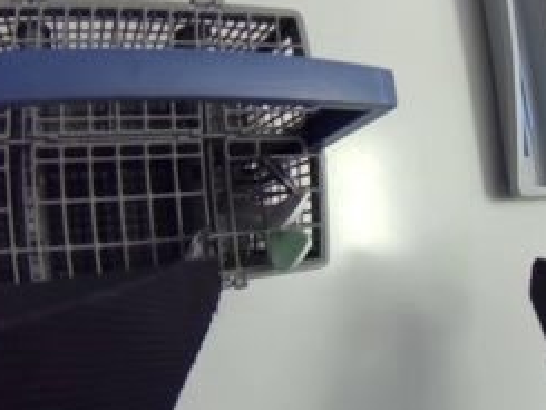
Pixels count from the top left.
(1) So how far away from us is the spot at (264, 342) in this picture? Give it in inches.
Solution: 15.2
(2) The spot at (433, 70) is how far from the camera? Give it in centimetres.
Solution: 46.9
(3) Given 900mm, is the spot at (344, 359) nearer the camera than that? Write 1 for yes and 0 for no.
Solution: 1
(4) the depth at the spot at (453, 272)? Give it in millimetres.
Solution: 456
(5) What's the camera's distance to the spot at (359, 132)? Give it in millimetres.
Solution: 431
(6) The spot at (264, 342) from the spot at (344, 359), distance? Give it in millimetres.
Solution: 73
